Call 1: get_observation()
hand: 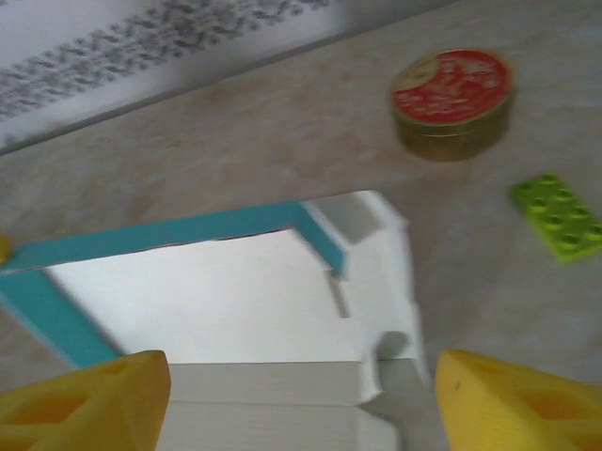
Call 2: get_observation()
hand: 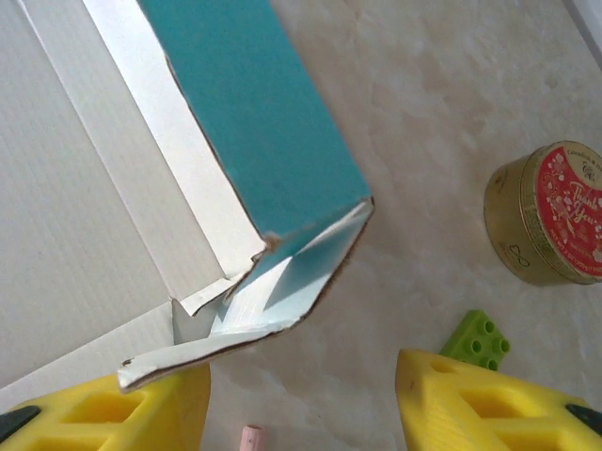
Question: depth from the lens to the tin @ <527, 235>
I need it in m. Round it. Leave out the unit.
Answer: 0.23

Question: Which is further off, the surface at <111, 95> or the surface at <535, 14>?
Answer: surface at <535, 14>

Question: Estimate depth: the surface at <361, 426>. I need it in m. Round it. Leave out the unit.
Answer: 0.20

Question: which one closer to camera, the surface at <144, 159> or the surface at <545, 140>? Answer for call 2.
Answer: surface at <144, 159>

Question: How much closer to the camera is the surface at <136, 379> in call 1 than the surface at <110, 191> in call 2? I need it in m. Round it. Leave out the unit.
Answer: 0.10

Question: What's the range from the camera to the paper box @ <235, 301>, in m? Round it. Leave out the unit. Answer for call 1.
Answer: 0.22

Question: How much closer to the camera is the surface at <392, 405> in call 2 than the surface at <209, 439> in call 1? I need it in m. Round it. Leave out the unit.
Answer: 0.04

